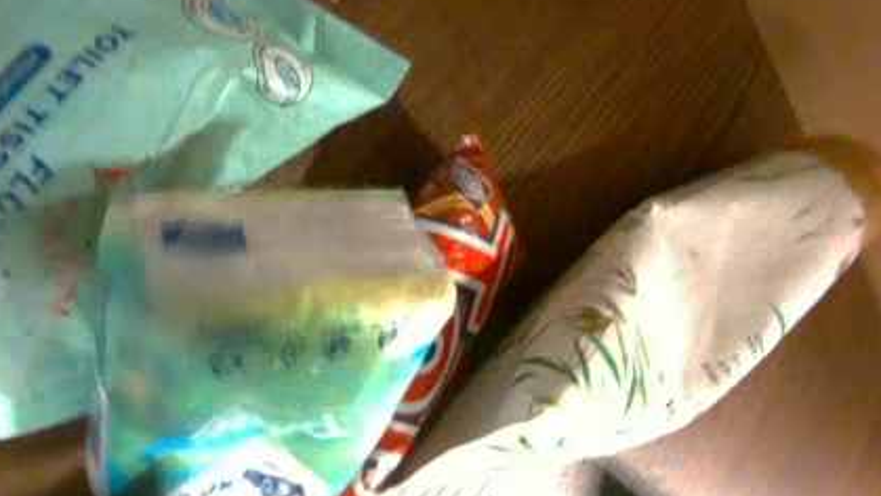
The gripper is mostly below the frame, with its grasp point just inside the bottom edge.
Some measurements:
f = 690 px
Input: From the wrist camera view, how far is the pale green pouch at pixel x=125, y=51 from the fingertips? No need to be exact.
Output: 0.08 m
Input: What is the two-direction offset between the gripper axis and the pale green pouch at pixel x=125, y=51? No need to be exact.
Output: 0.04 m left, then 0.05 m up
